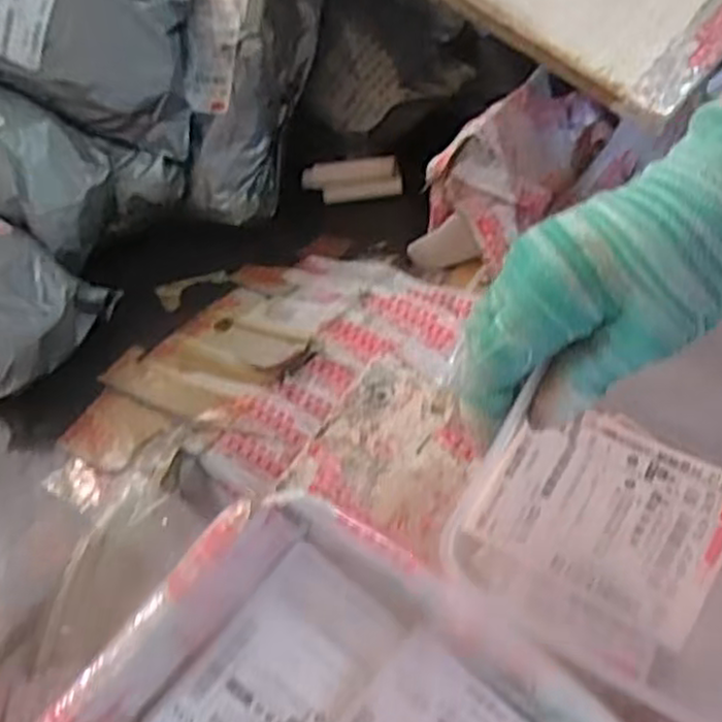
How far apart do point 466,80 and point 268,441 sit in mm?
390

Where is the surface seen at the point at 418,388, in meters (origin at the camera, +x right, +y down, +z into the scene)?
(0.036, 0.018, 0.465)

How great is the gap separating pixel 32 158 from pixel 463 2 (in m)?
0.361

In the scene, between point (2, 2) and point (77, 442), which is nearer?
point (77, 442)

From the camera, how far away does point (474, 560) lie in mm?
405

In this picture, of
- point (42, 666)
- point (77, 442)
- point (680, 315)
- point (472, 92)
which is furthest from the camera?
point (472, 92)

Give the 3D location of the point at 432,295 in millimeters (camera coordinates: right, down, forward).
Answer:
(58, -50, 607)

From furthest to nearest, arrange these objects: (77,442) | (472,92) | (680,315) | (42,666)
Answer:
(472,92) > (77,442) > (42,666) > (680,315)

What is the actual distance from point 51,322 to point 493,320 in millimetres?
392

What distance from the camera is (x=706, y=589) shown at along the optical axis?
15.34 inches

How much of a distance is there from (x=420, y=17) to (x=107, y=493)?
52.0cm

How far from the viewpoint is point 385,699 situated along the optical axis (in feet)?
1.252

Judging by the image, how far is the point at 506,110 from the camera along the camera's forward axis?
583 mm

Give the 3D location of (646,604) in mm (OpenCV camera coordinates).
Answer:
(155, 133, 392)

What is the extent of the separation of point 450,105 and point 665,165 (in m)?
0.466

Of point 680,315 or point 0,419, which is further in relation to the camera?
point 0,419

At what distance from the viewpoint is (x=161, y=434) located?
52.3 cm

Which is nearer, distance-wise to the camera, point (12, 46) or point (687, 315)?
point (687, 315)

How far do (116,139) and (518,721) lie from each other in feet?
1.895

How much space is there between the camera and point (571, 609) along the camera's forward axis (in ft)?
1.291

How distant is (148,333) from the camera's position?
0.621 meters

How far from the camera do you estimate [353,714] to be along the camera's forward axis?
1.247ft

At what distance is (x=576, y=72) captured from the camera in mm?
529
